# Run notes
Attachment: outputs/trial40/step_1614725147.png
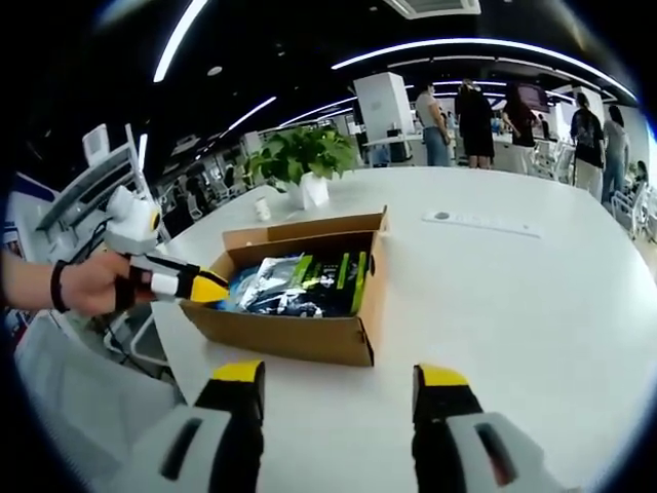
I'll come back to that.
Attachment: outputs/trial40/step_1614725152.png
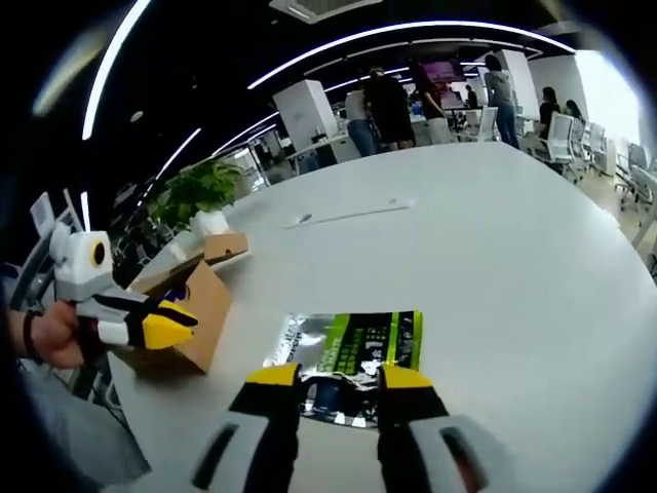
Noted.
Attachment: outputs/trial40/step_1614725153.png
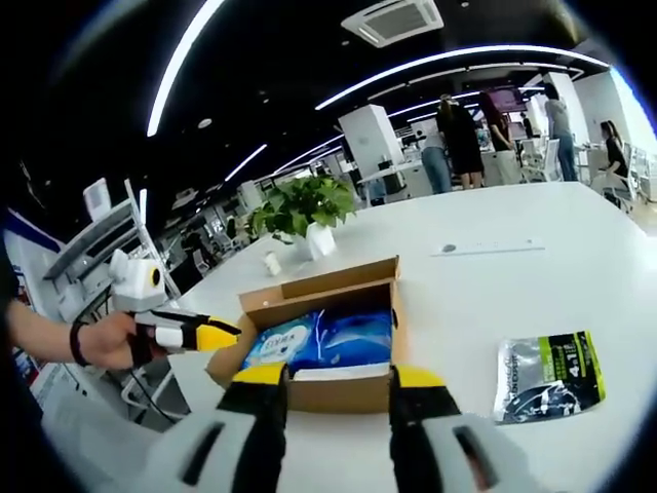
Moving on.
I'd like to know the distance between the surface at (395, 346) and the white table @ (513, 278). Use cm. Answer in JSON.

{"value_cm": 27.8}

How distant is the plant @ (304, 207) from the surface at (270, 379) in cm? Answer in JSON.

{"value_cm": 63.3}

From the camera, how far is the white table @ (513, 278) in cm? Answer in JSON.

{"value_cm": 29.4}

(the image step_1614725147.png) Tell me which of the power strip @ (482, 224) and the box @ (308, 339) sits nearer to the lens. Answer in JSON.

{"value": "box"}

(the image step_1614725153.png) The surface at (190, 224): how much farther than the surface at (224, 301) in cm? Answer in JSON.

{"value_cm": 414.5}

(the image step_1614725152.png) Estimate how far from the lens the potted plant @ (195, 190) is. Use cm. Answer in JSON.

{"value_cm": 58.9}

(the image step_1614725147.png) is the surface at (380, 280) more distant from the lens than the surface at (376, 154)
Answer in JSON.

{"value": false}

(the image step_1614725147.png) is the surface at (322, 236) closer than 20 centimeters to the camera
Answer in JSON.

{"value": false}

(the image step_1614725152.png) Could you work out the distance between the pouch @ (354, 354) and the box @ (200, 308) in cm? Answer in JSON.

{"value_cm": 22.5}

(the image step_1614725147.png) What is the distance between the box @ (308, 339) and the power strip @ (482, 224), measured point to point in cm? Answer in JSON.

{"value_cm": 43.3}

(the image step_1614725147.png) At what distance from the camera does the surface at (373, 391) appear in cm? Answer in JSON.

{"value_cm": 19.5}

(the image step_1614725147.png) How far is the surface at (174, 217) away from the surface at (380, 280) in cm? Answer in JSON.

{"value_cm": 280.0}

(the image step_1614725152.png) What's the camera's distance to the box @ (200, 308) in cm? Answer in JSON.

{"value_cm": 26.1}

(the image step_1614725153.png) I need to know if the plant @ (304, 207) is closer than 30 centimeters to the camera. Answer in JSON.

{"value": false}

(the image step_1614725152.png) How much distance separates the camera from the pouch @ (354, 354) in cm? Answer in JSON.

{"value_cm": 18.8}

